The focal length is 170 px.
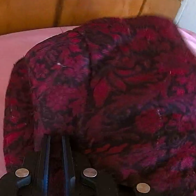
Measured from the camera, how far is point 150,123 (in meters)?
0.118

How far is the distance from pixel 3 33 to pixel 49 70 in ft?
0.993

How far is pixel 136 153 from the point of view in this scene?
0.357 feet

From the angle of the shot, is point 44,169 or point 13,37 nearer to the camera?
point 44,169

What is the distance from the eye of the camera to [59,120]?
12.1 cm

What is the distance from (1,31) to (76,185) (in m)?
0.388

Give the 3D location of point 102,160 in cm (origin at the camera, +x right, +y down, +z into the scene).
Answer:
(0.4, 4.1, 10.9)

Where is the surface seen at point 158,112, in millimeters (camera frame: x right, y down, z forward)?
(45, 10, 121)

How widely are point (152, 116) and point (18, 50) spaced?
248 millimetres

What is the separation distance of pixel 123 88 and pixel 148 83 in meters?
0.022

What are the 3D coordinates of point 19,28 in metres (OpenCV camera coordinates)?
(-0.182, -0.172, 0.360)

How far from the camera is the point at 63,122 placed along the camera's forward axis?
0.122 m

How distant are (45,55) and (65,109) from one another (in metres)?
0.051

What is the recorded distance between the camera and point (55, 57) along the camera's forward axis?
0.454 ft

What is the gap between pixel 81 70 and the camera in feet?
0.453

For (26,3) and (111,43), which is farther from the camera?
(26,3)

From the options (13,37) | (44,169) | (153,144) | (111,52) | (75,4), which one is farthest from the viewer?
(75,4)

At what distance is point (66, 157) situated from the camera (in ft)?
0.306

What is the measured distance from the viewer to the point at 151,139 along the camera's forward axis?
11.3 centimetres

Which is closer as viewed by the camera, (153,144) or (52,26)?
(153,144)

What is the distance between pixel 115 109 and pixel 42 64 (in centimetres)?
6.9

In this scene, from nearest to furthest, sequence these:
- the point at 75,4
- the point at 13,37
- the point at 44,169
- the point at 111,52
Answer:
1. the point at 44,169
2. the point at 111,52
3. the point at 13,37
4. the point at 75,4

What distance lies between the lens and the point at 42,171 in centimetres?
8.0
